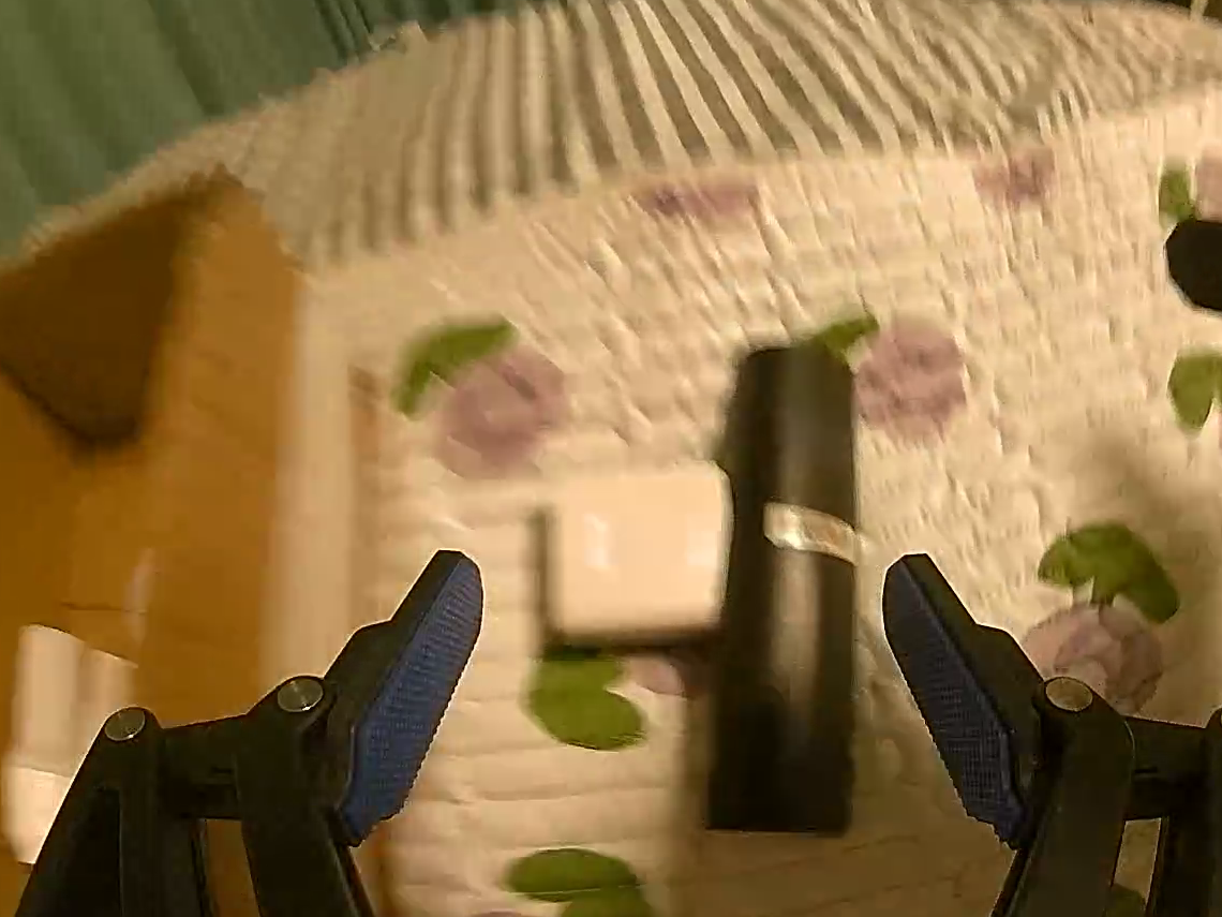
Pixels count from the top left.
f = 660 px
Q1. will need to grip the small white box, how wide is it
Roughly is fine.
A1. About 5 centimeters.

Q2. How far apart are the small white box located at [636, 552] and the floral quilt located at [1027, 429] in real space, point to point? Roughly is fine.
A2. About 14 centimeters.

Q3. How far back from the lens is the small white box? Roughly is fine.
A3. About 18 centimeters.

